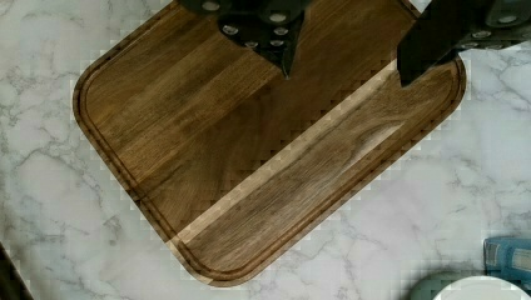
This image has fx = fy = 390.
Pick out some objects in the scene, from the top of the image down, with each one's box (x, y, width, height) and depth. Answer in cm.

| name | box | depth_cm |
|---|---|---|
| wooden cutting board | [74, 0, 391, 286] | 43.6 |
| blue cloth | [483, 238, 48, 56] | 39.3 |

